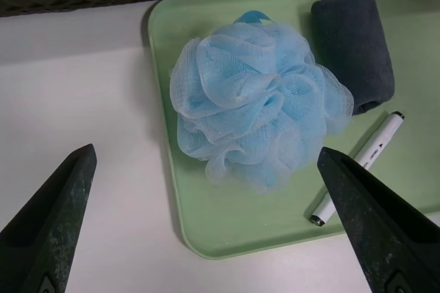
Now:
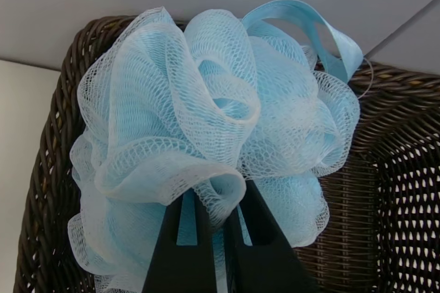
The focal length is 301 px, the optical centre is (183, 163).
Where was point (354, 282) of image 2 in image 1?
out of view
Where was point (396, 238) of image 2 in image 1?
out of view
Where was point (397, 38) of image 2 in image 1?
out of view
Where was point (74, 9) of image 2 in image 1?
out of view
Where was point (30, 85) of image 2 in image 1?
out of view
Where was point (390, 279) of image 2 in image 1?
out of view
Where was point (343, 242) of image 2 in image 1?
out of view
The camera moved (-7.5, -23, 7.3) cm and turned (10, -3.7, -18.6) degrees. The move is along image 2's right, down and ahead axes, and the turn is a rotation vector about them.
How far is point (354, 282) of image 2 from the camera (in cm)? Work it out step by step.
Match in image 1: out of view, so can't triangulate
Depth by eye ≈ 26.4 cm
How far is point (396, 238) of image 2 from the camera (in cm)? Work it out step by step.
Match in image 1: out of view, so can't triangulate
Depth by eye ≈ 25.6 cm
